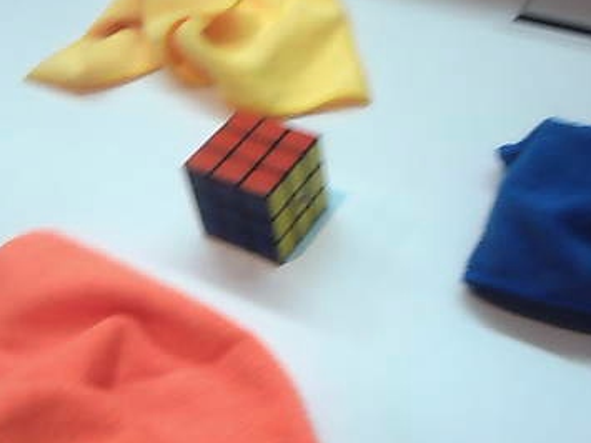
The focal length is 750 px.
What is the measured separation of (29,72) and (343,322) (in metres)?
0.35

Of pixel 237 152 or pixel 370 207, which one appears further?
pixel 370 207

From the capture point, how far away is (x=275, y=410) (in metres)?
0.36

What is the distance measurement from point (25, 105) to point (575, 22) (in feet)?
1.38

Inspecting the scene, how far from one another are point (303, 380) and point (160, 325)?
80mm

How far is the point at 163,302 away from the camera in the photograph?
0.40 metres

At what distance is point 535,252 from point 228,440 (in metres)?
0.17

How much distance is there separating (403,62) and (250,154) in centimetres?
19.7

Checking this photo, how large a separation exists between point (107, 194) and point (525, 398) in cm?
28.7

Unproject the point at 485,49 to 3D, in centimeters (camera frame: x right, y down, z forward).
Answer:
(14.3, -13.0, 56.5)

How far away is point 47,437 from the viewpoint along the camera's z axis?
0.33 meters

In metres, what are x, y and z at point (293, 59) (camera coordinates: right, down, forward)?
(-0.001, -0.120, 0.556)

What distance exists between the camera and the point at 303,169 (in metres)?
0.42

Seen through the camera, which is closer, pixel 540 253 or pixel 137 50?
pixel 540 253

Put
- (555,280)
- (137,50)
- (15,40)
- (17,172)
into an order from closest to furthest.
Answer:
(555,280), (17,172), (137,50), (15,40)

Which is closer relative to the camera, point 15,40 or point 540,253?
point 540,253

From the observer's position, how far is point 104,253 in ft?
1.42

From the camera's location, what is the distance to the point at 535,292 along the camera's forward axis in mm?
374

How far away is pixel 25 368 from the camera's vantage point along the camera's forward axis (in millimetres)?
367

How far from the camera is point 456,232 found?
440mm

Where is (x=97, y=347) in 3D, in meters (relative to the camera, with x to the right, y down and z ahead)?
(-0.098, 0.062, 0.381)

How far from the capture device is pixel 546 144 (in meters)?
0.43

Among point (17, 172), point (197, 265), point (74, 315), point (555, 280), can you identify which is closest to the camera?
point (555, 280)
